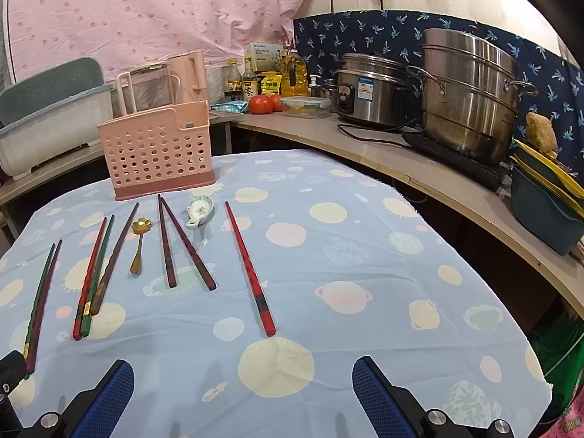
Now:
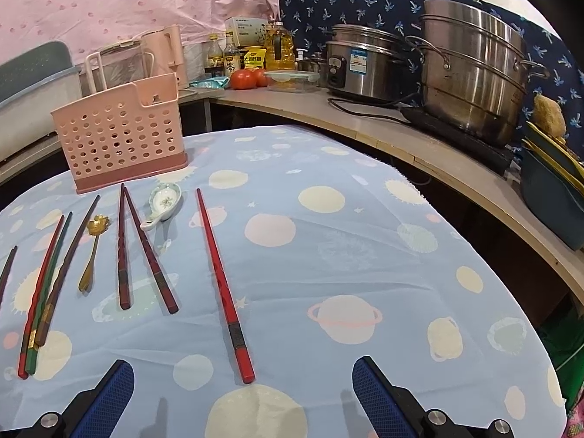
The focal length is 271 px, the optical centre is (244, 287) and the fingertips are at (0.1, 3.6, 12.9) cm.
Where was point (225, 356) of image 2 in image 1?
[253, 318]
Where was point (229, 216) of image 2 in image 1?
[253, 224]
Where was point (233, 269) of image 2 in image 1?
[258, 262]
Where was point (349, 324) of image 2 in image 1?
[346, 301]
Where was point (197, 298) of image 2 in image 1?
[231, 280]
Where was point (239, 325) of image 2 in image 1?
[264, 297]
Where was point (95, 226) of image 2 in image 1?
[139, 226]
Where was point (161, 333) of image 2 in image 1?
[203, 303]
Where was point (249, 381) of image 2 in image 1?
[271, 334]
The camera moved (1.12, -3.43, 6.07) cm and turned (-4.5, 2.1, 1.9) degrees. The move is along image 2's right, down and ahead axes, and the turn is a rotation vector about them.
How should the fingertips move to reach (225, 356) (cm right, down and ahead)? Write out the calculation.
Match in image 1: (253, 318)
Lens distortion: small
With the camera's turn undone = (253, 318) rotated by (4.5, -2.1, -1.9) degrees = (244, 296)
Parallax in y = 296 - 356 = -60 px
Pixels from centre = 296 - 287 = 9 px
Depth = (focal length × move down - pixels from centre × move ahead) / parallax = (271 × (-3.43) - 9 × 6.07) / (-60) = (-929.53 - 54.63) / (-60) = -984.16 / (-60) = 16.4 cm
Right of the camera = (x - centre x) × depth / focal length = (225 - 244) × 16.4 / 271 = -1.1 cm
Down from the camera = (y - centre y) × depth / focal length = (356 - 287) × 16.4 / 271 = 4.2 cm
Offset = (right, down, depth) - fingertips = (-1.1, 4.2, 16.4) - (0.1, 3.6, 12.9) = (-1.2, 0.6, 3.5) cm
Between the fingers? no
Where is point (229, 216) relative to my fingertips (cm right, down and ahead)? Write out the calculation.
Match in image 1: (253, 224)
Lens distortion: small
With the camera's turn undone = (253, 224) rotated by (4.5, -2.1, -1.9) degrees = (241, 201)
Parallax in y = 201 - 216 = -15 px
Pixels from centre = 201 - 287 = -86 px
Depth = (focal length × move down - pixels from centre × move ahead) / parallax = (271 × (-3.43) - (-86) × 6.07) / (-15) = (-929.53 - (-522.02)) / (-15) = -407.51 / (-15) = 27.2 cm
Right of the camera ≈ -1.6 cm
Down from the camera ≈ -7.3 cm
Offset = (right, down, depth) - fingertips = (-1.6, -7.3, 27.2) - (0.1, 3.6, 12.9) = (-1.7, -10.9, 14.3) cm
Between the fingers? no
